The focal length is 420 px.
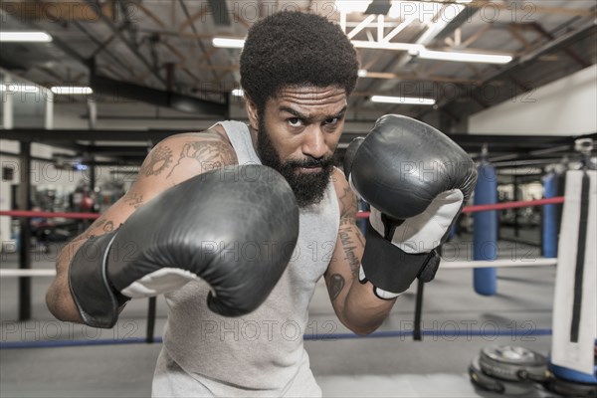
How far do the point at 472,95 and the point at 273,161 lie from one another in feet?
34.1

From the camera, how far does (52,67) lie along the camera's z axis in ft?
30.2

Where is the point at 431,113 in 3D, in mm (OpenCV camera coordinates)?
(4176, -2674, 13227)

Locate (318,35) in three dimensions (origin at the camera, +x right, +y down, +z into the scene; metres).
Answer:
(0.05, -0.37, 0.96)

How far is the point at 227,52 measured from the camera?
809 cm

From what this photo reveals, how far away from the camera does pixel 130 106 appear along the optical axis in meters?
12.3

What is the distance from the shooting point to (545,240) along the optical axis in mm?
5203

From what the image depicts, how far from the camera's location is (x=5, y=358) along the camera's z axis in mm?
2678

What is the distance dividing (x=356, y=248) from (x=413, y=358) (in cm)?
190

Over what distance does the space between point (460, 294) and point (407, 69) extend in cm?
547

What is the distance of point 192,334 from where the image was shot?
38.1 inches

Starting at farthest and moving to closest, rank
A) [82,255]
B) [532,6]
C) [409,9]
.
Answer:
1. [532,6]
2. [409,9]
3. [82,255]

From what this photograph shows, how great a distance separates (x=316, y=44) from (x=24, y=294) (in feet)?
11.5

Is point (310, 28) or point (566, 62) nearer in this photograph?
point (310, 28)

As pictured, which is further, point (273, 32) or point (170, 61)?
point (170, 61)

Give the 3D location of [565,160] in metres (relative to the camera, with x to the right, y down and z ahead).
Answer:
(2.86, -0.41, 4.50)

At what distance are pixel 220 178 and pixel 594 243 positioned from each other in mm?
1996

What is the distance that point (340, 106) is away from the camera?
95 centimetres

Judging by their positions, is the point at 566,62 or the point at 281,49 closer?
the point at 281,49

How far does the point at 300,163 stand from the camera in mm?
963

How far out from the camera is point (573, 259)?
6.57 feet

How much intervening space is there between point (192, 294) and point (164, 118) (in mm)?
12045

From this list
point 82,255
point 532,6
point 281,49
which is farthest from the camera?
point 532,6
